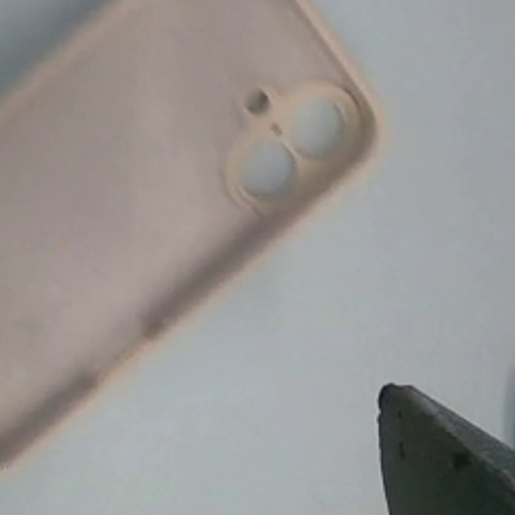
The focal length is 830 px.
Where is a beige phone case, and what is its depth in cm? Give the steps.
Location: (115, 188)
Edges: (7, 99), (188, 307)
Span in the image = sqrt((188 - 7)^2 + (307 - 99)^2) = 276 px
Physical span ≈ 7.5 cm
Depth = focal length * physical span / span in the image = 830 * 7.5 / 276 = 22.6 cm
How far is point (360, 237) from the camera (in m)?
0.240
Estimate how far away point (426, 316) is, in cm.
25.0
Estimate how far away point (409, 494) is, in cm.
13.1
